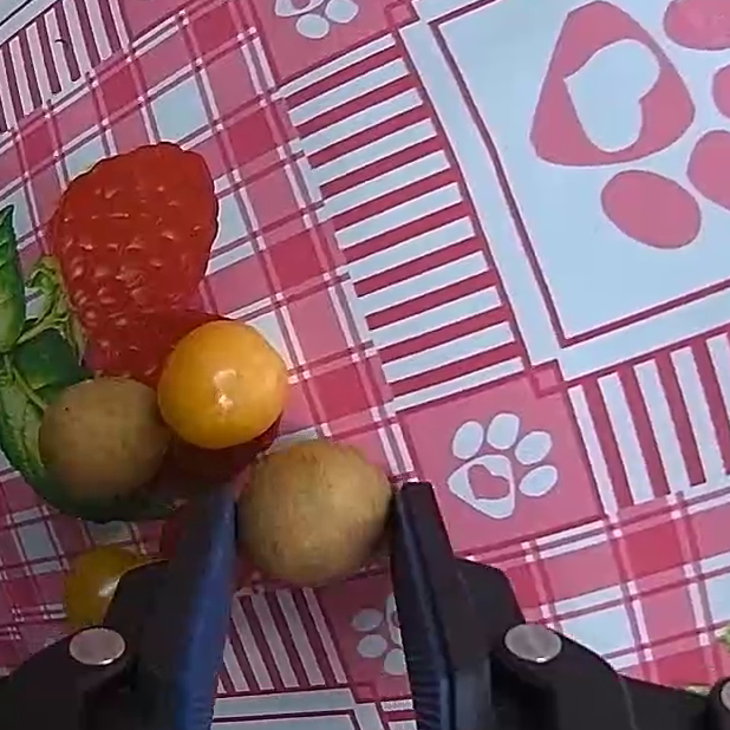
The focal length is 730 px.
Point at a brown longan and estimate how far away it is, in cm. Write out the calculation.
Position in the image: (314, 509)
Opposite edges: (297, 586), (326, 439)
Apparent span = √((326 - 297)² + (586 - 439)²) = 150 px
True span ≈ 2.5 cm
Distance from the camera = focal length × true span / apparent span = 730 × 2.5 / 150 = 12.2 cm
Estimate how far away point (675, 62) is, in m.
0.105
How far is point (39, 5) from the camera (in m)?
0.163
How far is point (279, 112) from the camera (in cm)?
13.6
